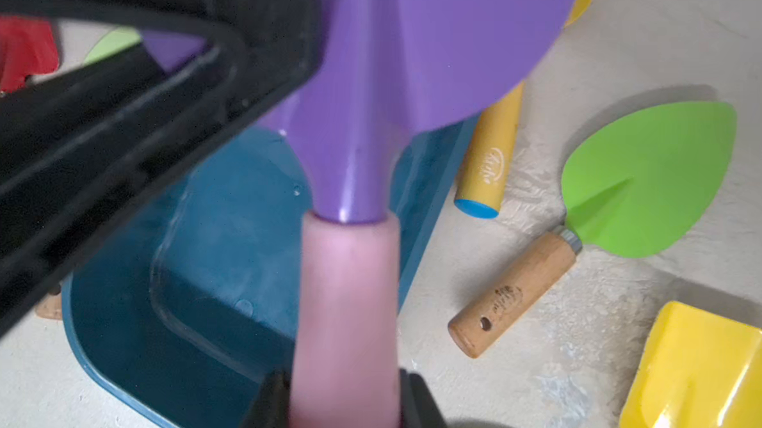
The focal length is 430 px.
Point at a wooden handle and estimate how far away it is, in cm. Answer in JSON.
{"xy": [485, 320], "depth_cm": 23.6}
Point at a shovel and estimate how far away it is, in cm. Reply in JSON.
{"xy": [715, 371], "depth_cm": 23.3}
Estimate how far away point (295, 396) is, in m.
0.08
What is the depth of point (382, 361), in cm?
7.6
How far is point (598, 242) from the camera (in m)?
0.26
